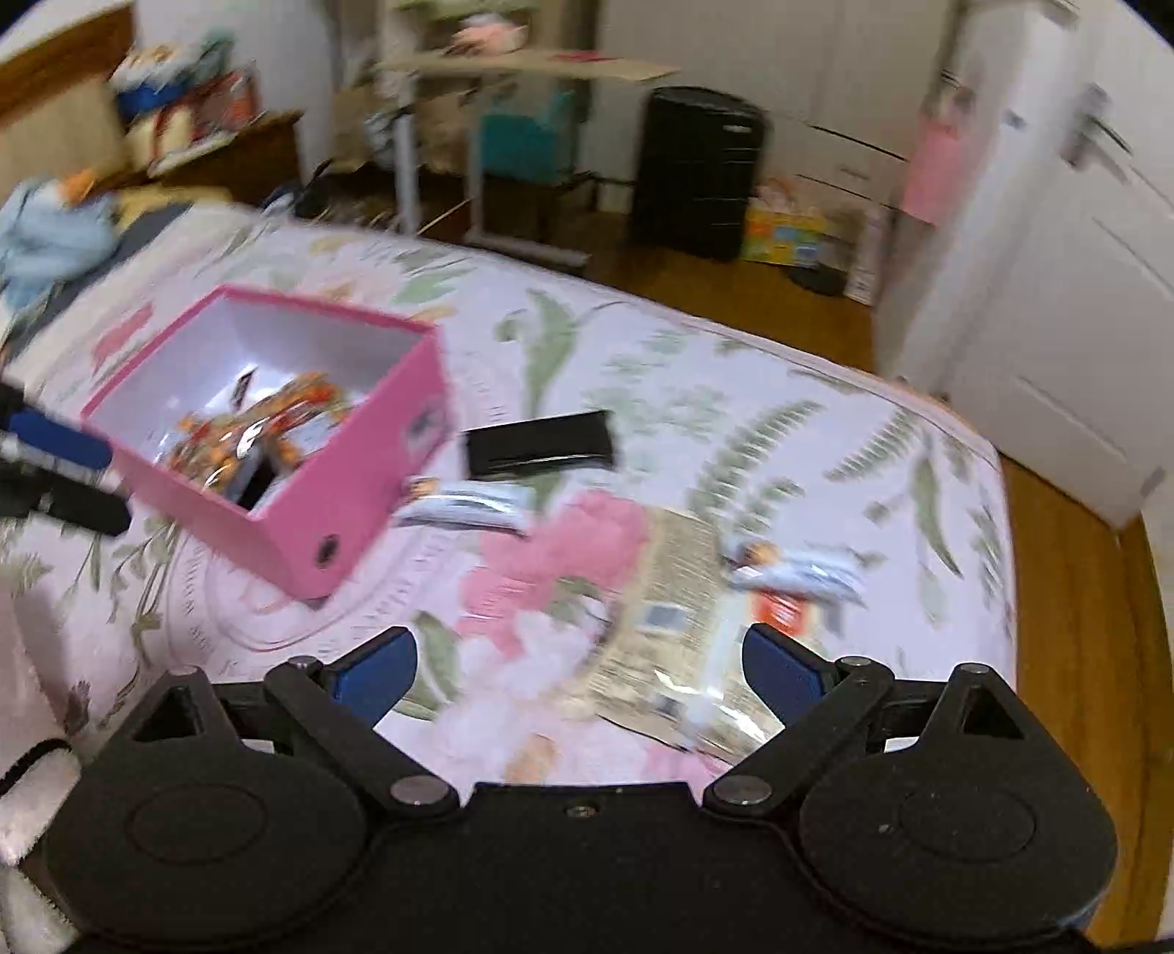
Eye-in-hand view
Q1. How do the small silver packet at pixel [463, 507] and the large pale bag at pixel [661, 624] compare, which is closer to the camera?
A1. large pale bag

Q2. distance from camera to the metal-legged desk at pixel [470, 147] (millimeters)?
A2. 1242

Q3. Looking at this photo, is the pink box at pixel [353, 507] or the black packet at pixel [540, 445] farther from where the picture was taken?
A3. black packet

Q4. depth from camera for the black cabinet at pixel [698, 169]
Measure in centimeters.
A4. 136.2

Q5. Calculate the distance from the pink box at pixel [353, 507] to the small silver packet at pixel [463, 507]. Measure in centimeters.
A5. 8.1

